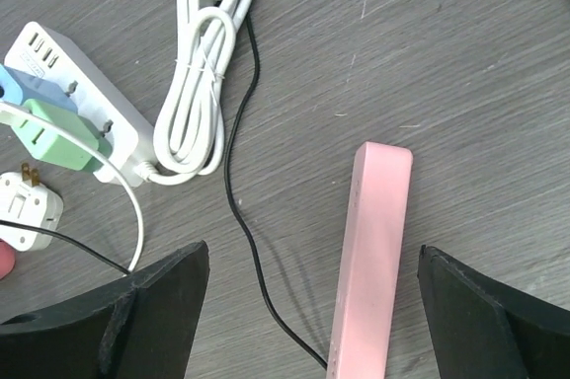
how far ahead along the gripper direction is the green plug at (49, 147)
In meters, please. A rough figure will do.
0.10 m
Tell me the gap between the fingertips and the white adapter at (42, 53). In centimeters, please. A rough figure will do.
31 cm
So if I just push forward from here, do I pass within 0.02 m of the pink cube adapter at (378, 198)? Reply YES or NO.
NO
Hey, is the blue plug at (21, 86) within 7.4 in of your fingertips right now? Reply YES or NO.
NO
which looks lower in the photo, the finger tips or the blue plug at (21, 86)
The finger tips
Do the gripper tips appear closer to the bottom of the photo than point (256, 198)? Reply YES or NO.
YES
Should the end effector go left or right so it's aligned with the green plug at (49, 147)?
Left
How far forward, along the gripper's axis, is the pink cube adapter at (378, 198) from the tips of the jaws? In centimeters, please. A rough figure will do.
6 cm
